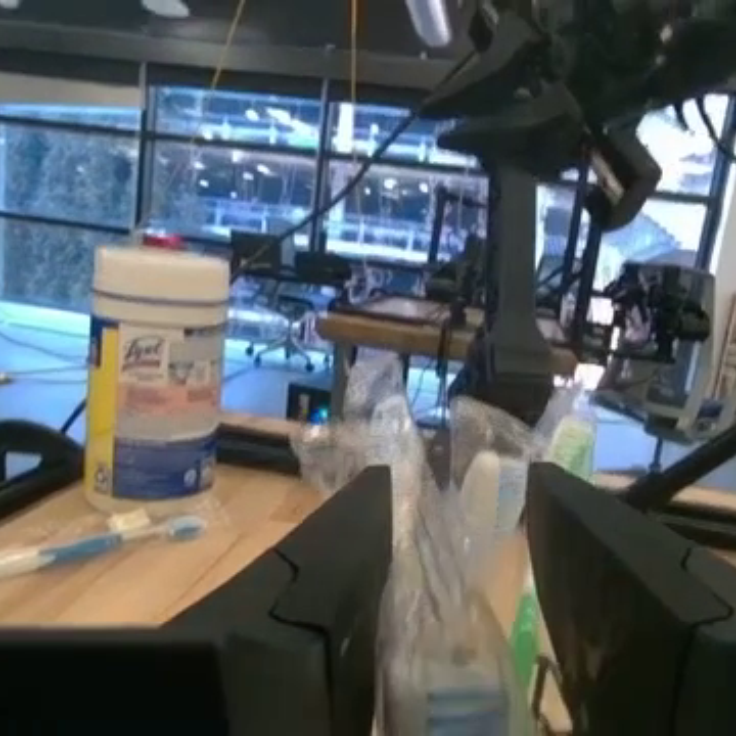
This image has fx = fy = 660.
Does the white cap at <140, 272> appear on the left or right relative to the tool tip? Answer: Relative to the gripper, the white cap at <140, 272> is on the left.
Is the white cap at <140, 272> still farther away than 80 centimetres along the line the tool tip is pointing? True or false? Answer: false
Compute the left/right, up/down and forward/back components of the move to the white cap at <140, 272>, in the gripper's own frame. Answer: The hand-frame displacement from the fingertips to the white cap at <140, 272> is 21.0 centimetres left, 4.2 centimetres down and 39.4 centimetres forward.
